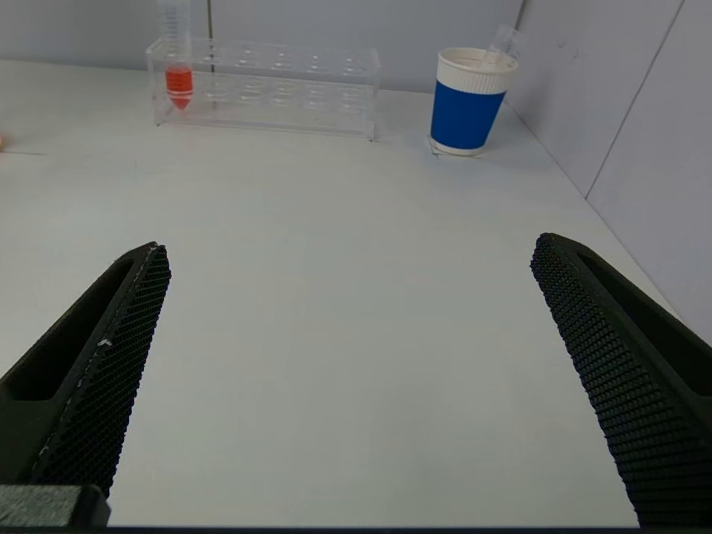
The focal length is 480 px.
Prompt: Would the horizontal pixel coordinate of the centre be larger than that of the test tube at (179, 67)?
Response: yes

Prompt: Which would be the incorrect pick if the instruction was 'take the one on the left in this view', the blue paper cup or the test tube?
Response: the blue paper cup

